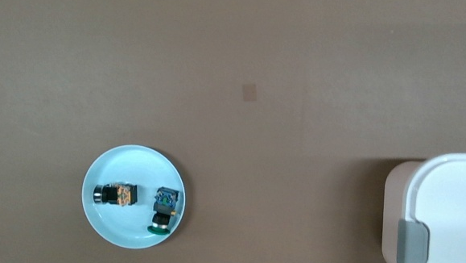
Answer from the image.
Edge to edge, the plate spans 184 mm.
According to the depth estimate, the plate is 561 mm from the camera.
